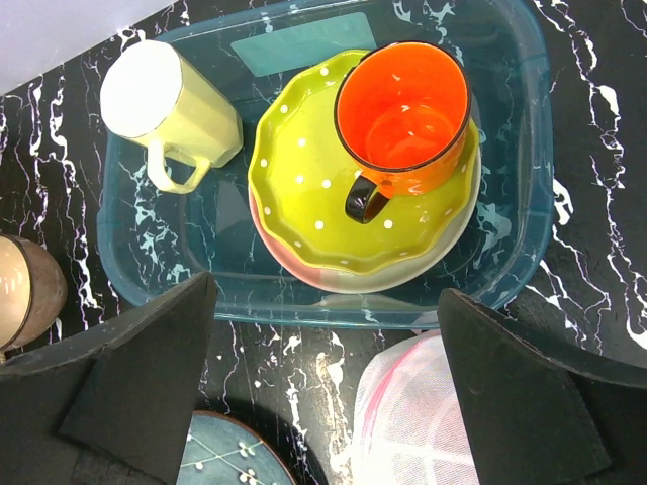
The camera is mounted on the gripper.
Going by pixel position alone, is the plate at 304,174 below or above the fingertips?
above
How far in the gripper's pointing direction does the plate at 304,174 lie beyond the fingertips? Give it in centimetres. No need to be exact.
20 centimeters
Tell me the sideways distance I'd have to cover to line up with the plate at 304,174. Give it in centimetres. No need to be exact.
2 centimeters left
